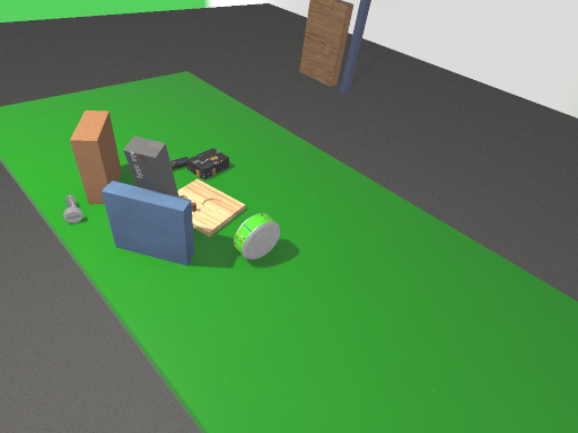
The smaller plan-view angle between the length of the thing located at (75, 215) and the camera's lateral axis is 61 deg.
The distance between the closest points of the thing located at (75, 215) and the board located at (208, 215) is 0.138 m.
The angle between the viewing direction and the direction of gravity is 49 deg.
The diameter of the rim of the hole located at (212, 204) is 0.039 m.
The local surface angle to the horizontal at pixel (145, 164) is 78 deg.
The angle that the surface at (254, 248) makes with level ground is 90 deg.
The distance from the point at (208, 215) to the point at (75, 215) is 0.243 m.
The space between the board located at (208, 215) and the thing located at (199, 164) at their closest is 0.017 m.
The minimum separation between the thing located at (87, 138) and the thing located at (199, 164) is 0.144 m.
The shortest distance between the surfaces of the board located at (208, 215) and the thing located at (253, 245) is 0.069 m.
